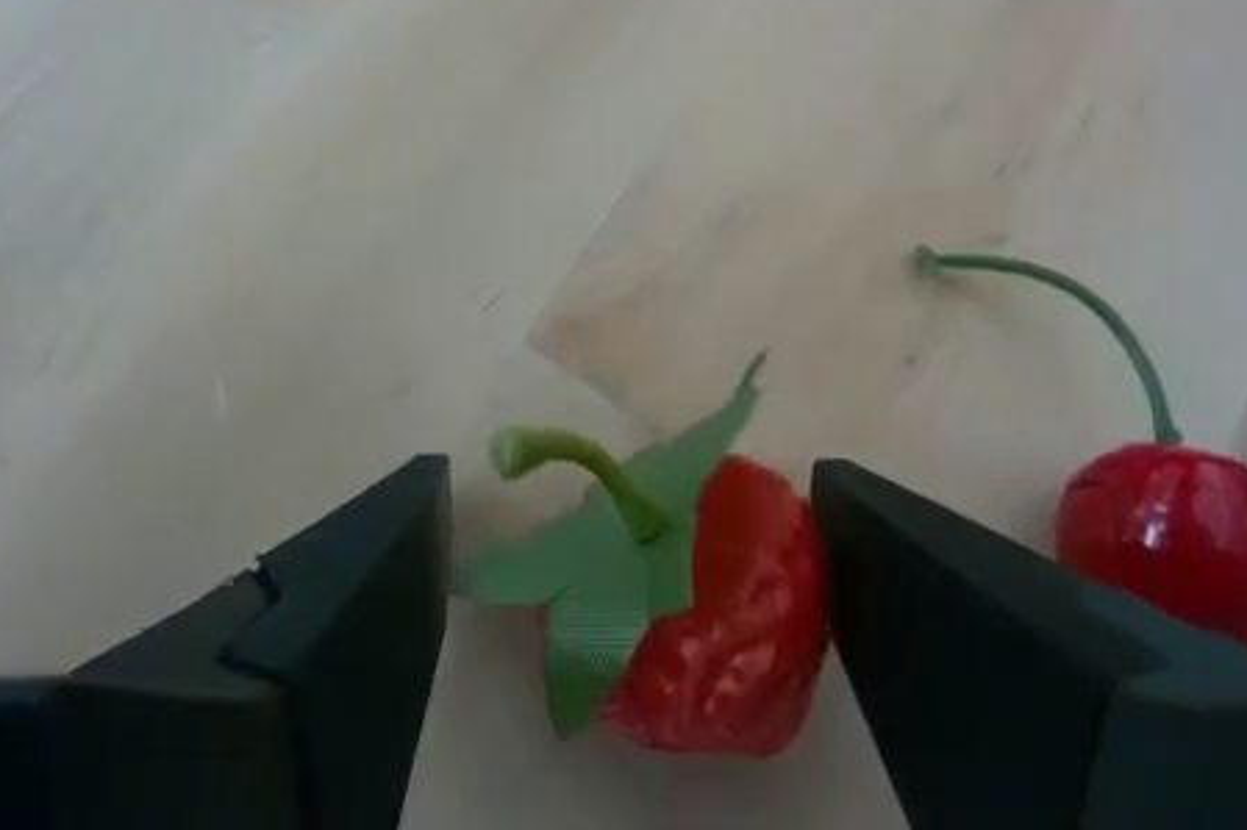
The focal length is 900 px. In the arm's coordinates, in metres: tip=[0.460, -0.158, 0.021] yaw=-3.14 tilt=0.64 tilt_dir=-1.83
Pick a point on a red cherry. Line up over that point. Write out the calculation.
Red cherry: at (1220, 578)
Going straight down, the gripper lands at: (635, 495)
Gap right in the image ~ 0.062 m
Gap up in the image ~ -0.010 m
Image right, in the arm's axes = (cos(yaw), sin(yaw)) = (cos(-3.14), sin(-3.14)) = (-1.000, -0.002)
Image up, in the arm's axes = (-sin(yaw), cos(yaw)) = (0.002, -1.000)
Move = gap right * image right + gap up * image up = 0.062 * (-1.000, -0.002) + (-0.010) * (0.002, -1.000) = (-0.062, 0.010) m
Target = tip + move = (0.460, -0.158) + (-0.062, 0.010) = (0.398, -0.148) m
Distance to move = sqrt((-0.062)**2 + 0.010**2) = 0.063 m
Lined up before moving (within 0.02 m)? 0.063 >= 0.02, so no
